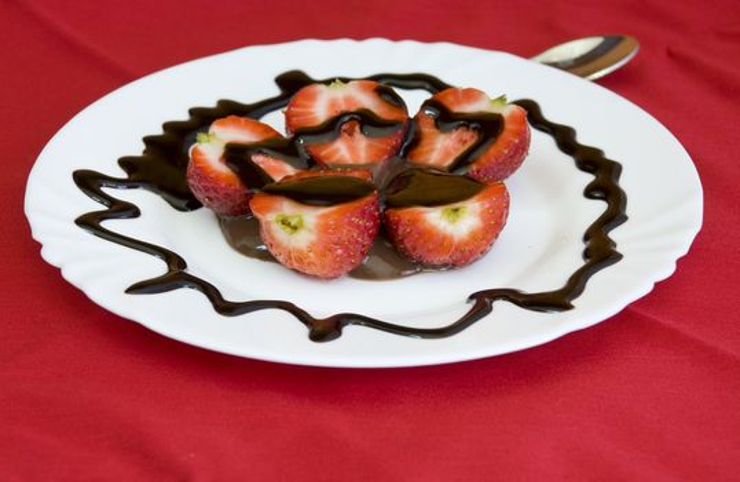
camera range to the white plate @ (411,298):
44.6 centimeters
pixel (315,68) / the white plate @ (411,298) distance:
14.3 centimeters
direct distance the silver spoon @ (590,55)–the red strawberry @ (317,232):
18.4 centimeters
nearer item, pixel (315,68) vs the red strawberry @ (317,232):
The red strawberry @ (317,232)
the silver spoon @ (590,55) z distance from camera:
58.5 centimeters
nearer of pixel (575,17) and pixel (293,207):
Pixel (293,207)
pixel (592,159) depth:
50.5 centimeters
